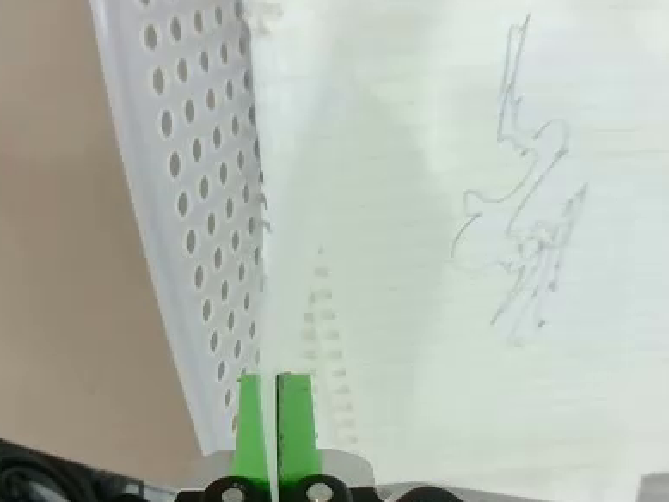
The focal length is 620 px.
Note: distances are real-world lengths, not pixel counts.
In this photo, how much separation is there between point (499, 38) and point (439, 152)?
0.136 ft

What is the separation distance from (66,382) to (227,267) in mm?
185

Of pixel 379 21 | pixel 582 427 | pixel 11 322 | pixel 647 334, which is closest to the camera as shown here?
pixel 379 21

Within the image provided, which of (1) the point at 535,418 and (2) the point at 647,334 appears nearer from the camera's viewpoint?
(2) the point at 647,334

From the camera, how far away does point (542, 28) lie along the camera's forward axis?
176 millimetres

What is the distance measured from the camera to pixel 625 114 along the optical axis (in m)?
0.18

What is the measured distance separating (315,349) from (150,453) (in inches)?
6.32

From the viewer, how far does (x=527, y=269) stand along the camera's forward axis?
212 mm

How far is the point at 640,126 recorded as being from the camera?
182 millimetres

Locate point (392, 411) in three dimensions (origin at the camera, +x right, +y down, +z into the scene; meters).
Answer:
(0.024, 0.065, 0.246)

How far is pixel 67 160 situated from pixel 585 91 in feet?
0.69

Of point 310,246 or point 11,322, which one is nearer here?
point 310,246

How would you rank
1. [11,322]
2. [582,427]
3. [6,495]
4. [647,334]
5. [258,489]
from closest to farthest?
1. [258,489]
2. [647,334]
3. [582,427]
4. [11,322]
5. [6,495]

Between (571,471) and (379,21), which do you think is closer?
(379,21)

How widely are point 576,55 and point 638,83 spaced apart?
0.02 m

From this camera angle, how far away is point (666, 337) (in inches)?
8.32

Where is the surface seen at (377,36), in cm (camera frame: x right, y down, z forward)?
(1.3, -6.5, 18.1)

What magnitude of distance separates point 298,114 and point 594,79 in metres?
0.09

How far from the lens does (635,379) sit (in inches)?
8.77

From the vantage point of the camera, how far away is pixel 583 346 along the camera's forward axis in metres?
0.22

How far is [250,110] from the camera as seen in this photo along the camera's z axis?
8.00 inches

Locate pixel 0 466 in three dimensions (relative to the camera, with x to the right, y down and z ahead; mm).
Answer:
(-406, 259, 654)

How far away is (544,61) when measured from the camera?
0.594ft
